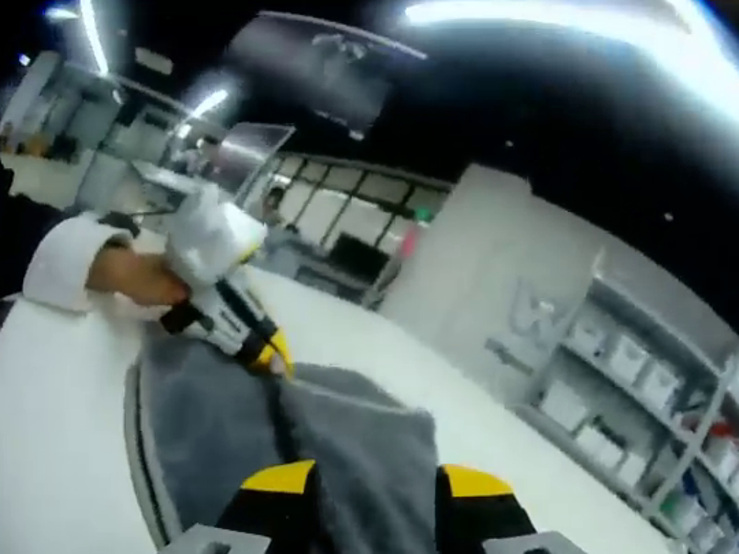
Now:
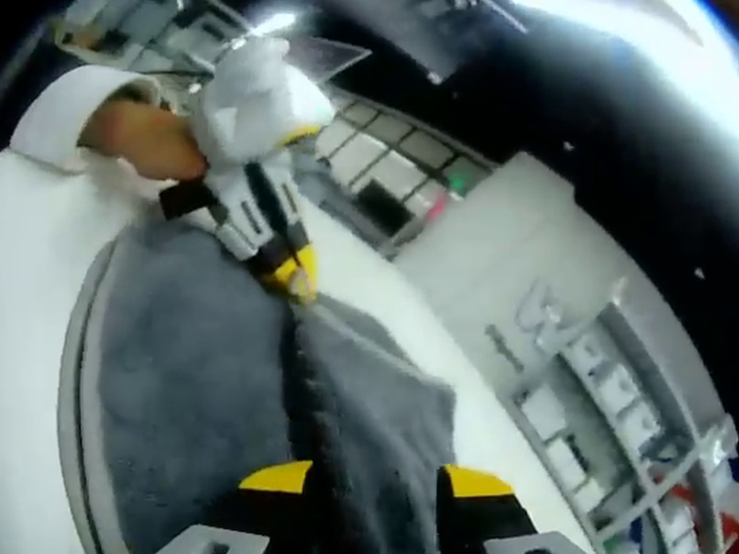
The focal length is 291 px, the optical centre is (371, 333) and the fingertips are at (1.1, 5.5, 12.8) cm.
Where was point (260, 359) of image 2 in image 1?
[258, 422]
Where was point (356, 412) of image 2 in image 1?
[337, 448]
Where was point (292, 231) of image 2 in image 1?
[262, 325]
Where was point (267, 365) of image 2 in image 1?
[263, 426]
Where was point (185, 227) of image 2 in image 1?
[186, 339]
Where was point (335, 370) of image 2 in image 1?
[311, 419]
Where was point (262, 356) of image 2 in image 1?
[259, 420]
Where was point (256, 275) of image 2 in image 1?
[245, 364]
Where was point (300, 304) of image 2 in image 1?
[282, 378]
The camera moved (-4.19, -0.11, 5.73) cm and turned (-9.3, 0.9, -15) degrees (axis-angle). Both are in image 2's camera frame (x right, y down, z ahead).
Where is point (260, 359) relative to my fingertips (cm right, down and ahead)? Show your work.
Same point in image 1: (258, 422)
Lens distortion: too large to triangulate
Depth ≈ 14.5 cm
Right of the camera ≈ -5.8 cm
Down from the camera ≈ 1.4 cm
Offset = (right, down, depth) − fingertips = (-5.8, 1.4, 14.5) − (1.1, 5.5, 12.8) = (-6.9, -4.1, 1.7) cm
Between the fingers? no
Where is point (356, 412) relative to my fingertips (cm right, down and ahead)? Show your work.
Same point in image 1: (337, 448)
Lens distortion: too large to triangulate
Depth ≈ 14.2 cm
Right of the camera = (x − centre x) × depth / focal length = (356 − 371) × 14.2 / 291 = -0.7 cm
Down from the camera = (y − centre y) × depth / focal length = (412 − 333) × 14.2 / 291 = 3.9 cm
Offset = (right, down, depth) − fingertips = (-0.7, 3.9, 14.2) − (1.1, 5.5, 12.8) = (-1.8, -1.6, 1.4) cm
Between the fingers? maybe
